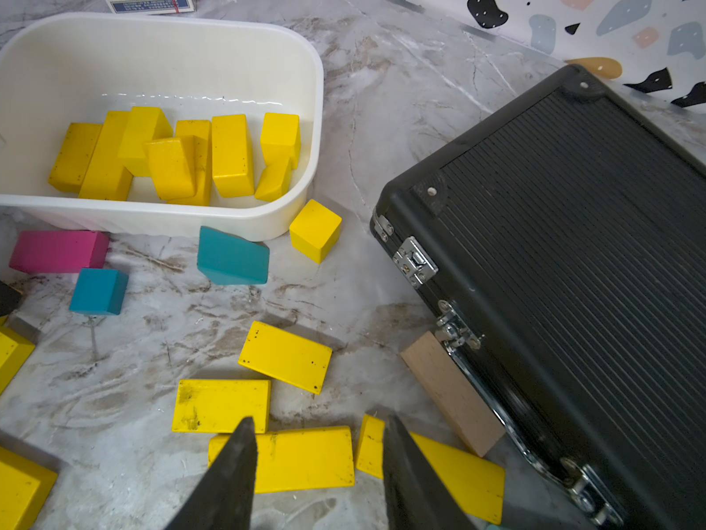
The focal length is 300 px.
direction to move the black case at pixel <591, 252> to reach the white bin at pixel <159, 27>, left or right: left
Horizontal move in the image needed to bring the black case at pixel <591, 252> to the teal block at pixel <233, 254>: left.
The black case at pixel <591, 252> lies, in relation to the yellow bar, on the right side of it in the image.
Vertical direction of the black case at pixel <591, 252> from the tan block at pixel <448, 389> in the frame: up
